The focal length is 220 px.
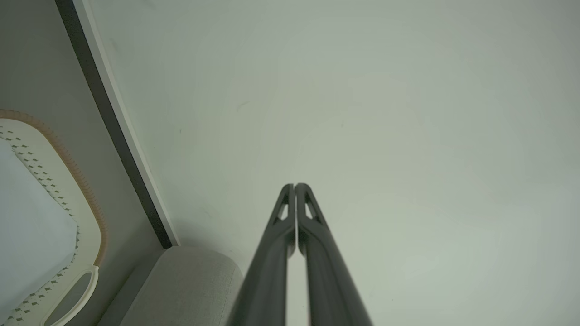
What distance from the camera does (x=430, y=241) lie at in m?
0.78

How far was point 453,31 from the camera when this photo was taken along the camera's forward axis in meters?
0.44

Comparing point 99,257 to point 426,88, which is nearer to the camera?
point 99,257

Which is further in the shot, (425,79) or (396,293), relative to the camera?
(396,293)

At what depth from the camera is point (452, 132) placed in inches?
22.07

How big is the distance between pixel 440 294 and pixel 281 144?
3.215 ft

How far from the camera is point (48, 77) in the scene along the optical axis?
429 mm

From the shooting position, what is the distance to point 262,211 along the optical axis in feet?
2.41

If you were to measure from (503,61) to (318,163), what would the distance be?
47.7 centimetres

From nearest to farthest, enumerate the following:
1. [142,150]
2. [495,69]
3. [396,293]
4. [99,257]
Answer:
[99,257] → [495,69] → [142,150] → [396,293]

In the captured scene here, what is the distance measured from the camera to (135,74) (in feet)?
1.69

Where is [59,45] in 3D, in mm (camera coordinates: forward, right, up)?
(447, -503, 272)

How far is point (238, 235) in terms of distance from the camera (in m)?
0.80

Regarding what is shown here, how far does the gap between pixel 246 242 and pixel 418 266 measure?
67.0 centimetres

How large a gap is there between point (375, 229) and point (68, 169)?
799mm

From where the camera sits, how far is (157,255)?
67.6 cm

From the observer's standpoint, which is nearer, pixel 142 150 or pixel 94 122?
pixel 94 122

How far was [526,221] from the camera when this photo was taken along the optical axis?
69.6 centimetres

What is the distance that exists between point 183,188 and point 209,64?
1.283 ft

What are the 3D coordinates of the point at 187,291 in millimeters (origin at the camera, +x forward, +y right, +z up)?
(568, -271, -315)

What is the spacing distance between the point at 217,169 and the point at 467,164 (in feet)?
2.33

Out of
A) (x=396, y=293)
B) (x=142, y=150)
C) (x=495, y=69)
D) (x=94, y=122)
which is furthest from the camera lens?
(x=396, y=293)

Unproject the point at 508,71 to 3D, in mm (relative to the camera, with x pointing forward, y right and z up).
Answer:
(475, 489, 226)
